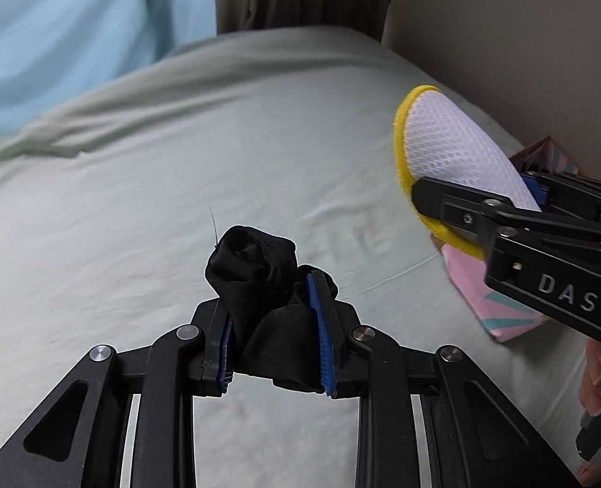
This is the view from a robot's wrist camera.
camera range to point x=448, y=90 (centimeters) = 52
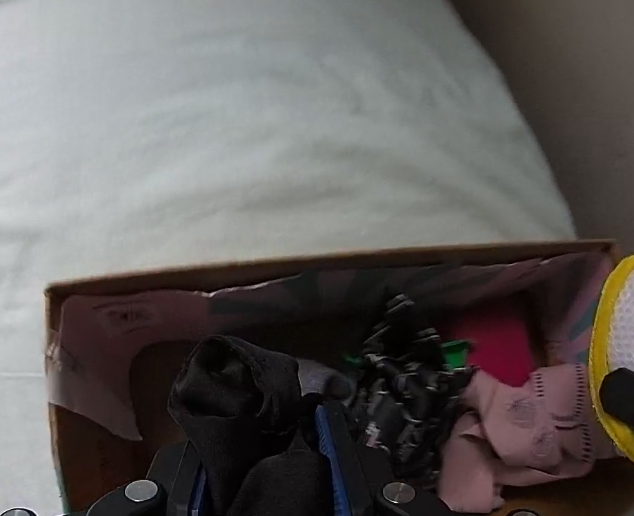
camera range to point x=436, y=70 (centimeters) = 35
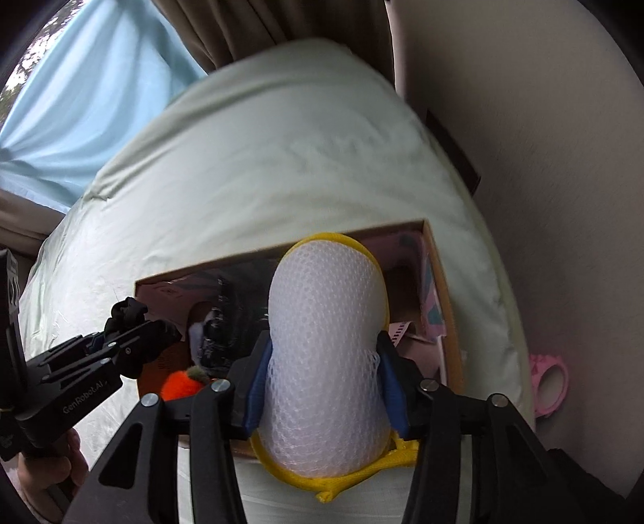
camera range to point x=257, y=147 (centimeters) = 33
